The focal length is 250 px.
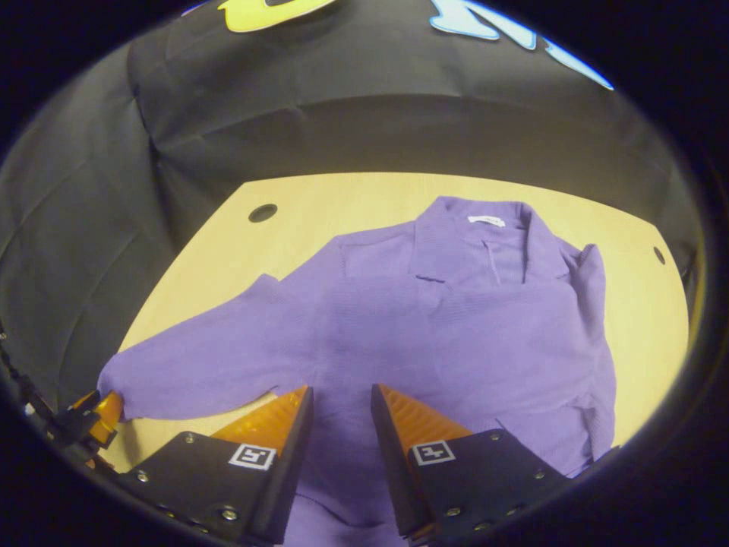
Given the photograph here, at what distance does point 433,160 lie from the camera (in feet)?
1.285

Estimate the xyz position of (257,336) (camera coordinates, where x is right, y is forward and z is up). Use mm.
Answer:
(-107, 221, -73)

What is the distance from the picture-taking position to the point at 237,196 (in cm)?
46.2

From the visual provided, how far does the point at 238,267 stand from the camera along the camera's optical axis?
30.4 cm

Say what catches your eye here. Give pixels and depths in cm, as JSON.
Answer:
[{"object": "purple collared garment", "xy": [452, 333], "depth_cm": 20.1}]

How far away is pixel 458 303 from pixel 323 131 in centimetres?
41.4

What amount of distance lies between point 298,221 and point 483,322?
0.978 feet

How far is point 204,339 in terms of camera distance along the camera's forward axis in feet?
0.719

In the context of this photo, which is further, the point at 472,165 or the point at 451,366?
the point at 472,165

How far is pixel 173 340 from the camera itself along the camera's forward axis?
21.6 centimetres

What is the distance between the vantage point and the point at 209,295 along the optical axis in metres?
0.275

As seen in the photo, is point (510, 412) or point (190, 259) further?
point (190, 259)

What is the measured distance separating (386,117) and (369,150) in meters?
0.083

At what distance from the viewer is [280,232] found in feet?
1.133

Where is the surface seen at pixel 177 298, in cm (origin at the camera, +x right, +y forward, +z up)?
(-27.2, 27.7, -4.1)

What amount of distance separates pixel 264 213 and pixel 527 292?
0.411 metres

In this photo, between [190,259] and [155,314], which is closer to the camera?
[155,314]

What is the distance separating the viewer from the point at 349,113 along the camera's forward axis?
0.343 m
